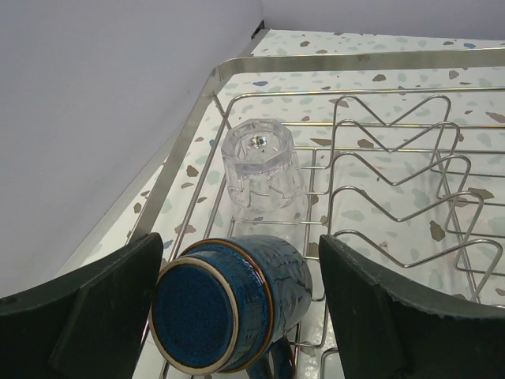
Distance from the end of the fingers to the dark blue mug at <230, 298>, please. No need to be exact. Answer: 2 inches.
